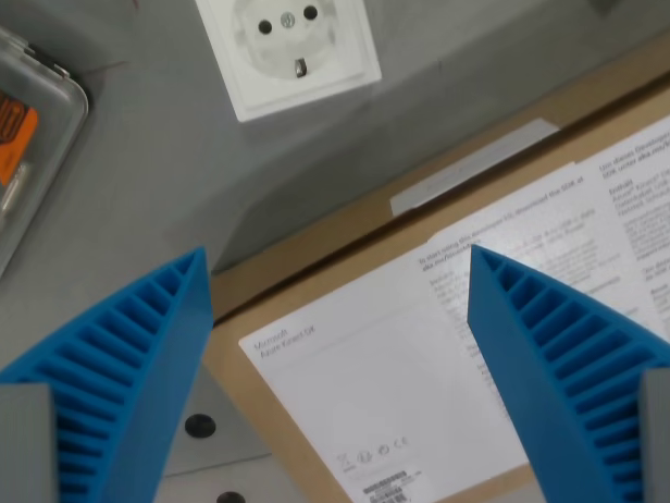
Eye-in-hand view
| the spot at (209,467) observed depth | 40.2cm |
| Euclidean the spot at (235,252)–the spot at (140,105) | 8.5cm |
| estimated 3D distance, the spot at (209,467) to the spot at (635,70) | 31.5cm |
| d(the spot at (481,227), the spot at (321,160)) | 9.1cm |
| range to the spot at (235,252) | 34.2cm |
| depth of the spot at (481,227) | 27.3cm |
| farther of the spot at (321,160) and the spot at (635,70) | The spot at (321,160) |
